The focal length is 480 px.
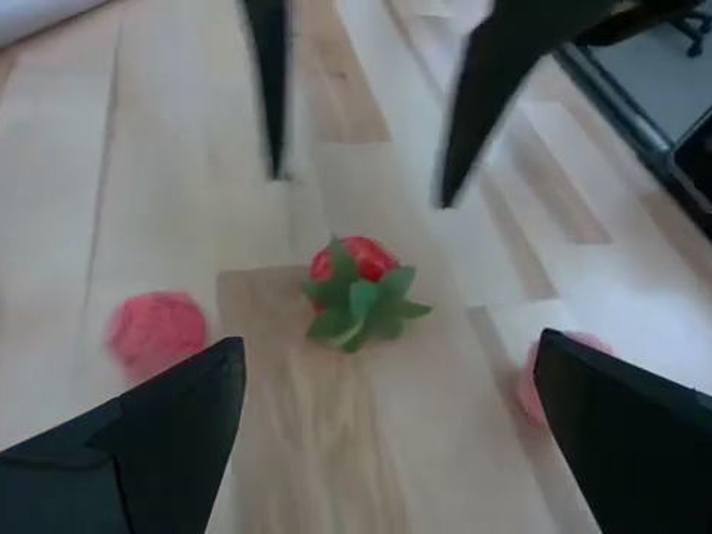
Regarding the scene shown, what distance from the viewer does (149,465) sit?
6.4 cm

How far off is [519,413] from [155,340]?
0.389 ft

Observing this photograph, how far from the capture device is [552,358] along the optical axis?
9.9 centimetres

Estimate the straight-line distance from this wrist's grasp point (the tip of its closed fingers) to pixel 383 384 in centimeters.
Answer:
5.3

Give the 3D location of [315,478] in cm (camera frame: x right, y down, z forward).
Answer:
(-1.2, 6.1, 13.7)

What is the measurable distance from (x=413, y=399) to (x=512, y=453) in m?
0.035

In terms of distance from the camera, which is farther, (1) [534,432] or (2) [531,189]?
(2) [531,189]

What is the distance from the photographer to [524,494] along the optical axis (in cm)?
14.5

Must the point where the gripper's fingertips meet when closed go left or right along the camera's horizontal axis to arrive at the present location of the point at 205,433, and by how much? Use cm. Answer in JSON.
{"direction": "left", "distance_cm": 3.3}

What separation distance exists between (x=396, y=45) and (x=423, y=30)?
0.111ft

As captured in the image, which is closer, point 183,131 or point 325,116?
point 183,131

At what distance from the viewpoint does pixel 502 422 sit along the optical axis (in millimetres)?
159

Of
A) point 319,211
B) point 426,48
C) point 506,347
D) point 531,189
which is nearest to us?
point 506,347

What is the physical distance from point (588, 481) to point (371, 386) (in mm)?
79

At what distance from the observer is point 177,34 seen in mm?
269

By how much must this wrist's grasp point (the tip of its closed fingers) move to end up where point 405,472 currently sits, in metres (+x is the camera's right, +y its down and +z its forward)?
(0.008, 0.041, 0.033)

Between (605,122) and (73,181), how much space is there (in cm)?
28.9

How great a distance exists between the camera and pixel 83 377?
142 mm

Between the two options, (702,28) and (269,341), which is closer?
(269,341)

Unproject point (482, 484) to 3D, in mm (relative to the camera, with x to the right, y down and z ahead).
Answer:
(38, 66, 145)

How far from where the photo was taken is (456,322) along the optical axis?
0.180 m

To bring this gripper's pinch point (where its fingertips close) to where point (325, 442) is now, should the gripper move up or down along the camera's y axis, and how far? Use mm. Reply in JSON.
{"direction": "down", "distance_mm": 33}

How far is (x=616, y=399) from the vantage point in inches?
3.12

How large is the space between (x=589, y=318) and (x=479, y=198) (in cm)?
7.2

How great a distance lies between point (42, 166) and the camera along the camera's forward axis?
19.0 centimetres

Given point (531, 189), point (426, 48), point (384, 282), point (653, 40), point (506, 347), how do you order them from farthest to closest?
point (653, 40), point (426, 48), point (531, 189), point (506, 347), point (384, 282)

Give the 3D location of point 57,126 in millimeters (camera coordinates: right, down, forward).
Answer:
(-131, -61, 205)
